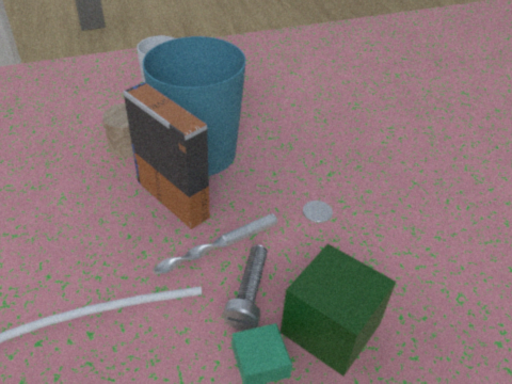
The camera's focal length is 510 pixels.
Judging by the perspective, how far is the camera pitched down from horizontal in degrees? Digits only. 43
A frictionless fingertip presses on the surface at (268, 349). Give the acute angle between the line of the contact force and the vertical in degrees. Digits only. 0
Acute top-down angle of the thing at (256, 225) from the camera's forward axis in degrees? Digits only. 55
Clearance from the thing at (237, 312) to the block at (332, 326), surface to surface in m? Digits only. 0.013
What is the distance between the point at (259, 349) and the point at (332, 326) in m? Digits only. 0.043
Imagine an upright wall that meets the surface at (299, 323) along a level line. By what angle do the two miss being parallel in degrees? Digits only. 0
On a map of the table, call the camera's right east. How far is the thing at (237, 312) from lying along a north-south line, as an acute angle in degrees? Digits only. 10
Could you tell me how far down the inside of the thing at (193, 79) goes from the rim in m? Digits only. 0.084
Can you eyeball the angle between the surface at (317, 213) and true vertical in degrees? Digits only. 90
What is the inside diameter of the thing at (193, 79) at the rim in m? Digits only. 0.075
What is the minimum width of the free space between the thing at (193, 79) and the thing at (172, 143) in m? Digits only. 0.005
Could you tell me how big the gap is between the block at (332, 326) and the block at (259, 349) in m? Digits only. 0.005
